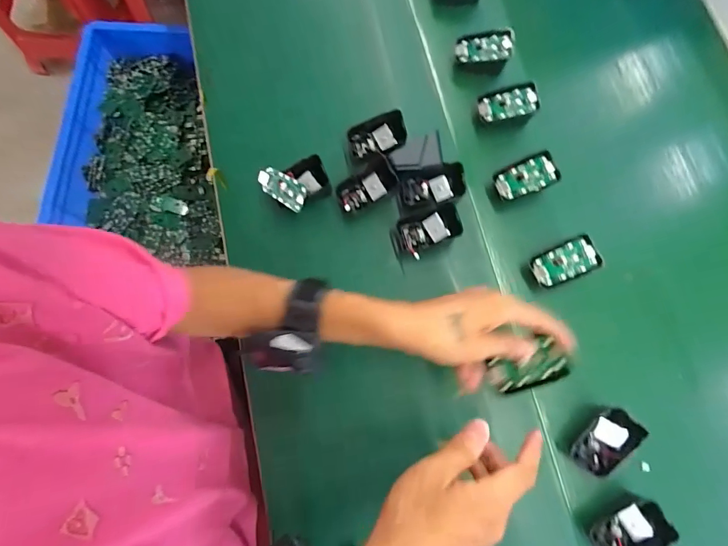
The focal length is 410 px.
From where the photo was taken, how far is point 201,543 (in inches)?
13.85

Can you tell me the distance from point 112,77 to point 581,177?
1.051m

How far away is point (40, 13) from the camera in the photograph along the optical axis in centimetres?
145.4

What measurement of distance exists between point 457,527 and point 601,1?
0.835m

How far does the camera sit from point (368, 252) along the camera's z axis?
0.513 m

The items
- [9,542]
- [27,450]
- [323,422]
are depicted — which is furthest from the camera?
[323,422]

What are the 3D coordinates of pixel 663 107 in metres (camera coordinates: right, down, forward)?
(0.561, -0.309, 0.762)

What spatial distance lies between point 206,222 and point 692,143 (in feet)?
3.267

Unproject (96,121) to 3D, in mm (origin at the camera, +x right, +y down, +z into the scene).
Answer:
(-561, -317, 855)

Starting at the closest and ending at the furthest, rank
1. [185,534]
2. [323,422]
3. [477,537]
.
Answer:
[477,537] < [185,534] < [323,422]

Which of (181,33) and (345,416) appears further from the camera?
(181,33)

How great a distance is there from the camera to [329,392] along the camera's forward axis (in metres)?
0.435

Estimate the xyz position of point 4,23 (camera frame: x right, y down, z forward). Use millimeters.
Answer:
(-1048, -727, 1189)

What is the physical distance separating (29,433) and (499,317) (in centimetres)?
32.2

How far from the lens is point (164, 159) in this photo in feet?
2.854

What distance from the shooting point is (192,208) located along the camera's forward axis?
882mm

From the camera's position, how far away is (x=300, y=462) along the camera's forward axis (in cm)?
43.6

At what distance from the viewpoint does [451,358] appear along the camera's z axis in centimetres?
34.5

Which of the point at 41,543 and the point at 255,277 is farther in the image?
the point at 255,277

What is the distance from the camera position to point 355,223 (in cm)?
49.3

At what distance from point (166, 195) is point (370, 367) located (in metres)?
0.660

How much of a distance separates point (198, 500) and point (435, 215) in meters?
0.359

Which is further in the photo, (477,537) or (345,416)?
(345,416)
